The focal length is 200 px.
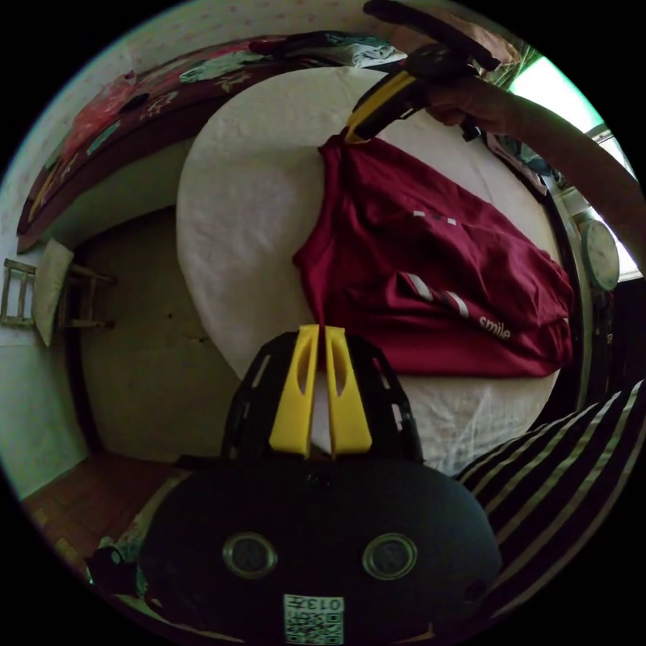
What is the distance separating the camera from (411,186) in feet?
0.622

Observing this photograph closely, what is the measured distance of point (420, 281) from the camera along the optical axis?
0.169 metres

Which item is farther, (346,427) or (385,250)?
(385,250)

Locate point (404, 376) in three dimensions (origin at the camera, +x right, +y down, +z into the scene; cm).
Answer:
(8.3, 5.4, 18.2)

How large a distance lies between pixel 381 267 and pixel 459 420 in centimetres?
20.7

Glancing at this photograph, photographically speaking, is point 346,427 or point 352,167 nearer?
point 346,427

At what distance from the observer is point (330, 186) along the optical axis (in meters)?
0.169

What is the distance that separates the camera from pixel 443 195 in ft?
0.653

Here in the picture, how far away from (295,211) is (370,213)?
2.89 inches

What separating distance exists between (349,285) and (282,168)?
0.504 feet

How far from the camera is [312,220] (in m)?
0.174

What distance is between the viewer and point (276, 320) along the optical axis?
0.164 meters

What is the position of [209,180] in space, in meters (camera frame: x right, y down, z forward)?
(-0.126, -0.160, 0.162)

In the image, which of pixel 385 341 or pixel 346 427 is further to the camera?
pixel 385 341

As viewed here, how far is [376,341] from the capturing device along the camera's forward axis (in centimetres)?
16.6

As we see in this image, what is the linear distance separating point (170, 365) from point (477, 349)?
3.439 ft

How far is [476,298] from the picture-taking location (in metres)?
0.183

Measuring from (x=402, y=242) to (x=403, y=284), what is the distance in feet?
0.152

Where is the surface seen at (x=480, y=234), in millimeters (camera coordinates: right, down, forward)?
(206, -117, 190)

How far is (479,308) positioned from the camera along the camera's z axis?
0.180 metres

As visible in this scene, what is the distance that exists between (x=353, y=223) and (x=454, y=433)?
0.266 meters
